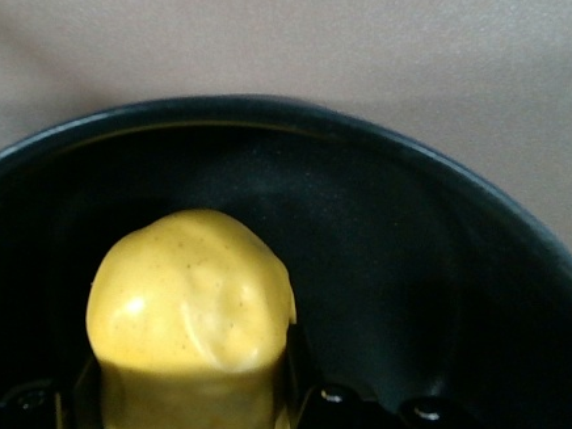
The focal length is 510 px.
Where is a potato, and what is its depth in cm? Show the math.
Pixel: (189, 319)
Edges: (91, 343), (286, 343)
Size in pixels = 286 − 91 = 195 px
Actual size ≈ 5.1 cm
Distance = focal length × actual size ÷ size in pixels = 510 × 5.1 ÷ 195 = 13.3 cm
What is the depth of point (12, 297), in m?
0.160
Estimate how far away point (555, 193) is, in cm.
16.5
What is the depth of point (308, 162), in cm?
16.5
